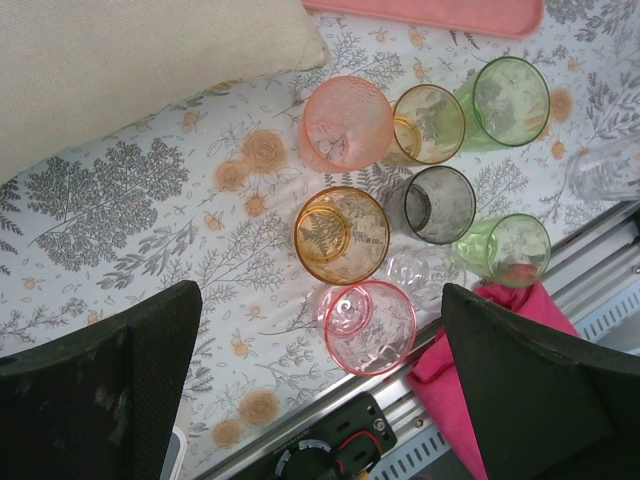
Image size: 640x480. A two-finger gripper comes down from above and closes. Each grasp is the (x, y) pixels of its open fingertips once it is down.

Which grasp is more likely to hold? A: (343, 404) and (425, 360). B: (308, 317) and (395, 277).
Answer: B

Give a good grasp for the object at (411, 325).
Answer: [[306, 295], [386, 265]]

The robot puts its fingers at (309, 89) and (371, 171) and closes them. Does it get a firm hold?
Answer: Yes

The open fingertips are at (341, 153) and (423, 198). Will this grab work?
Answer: No

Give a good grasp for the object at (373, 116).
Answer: [[307, 91], [373, 169]]

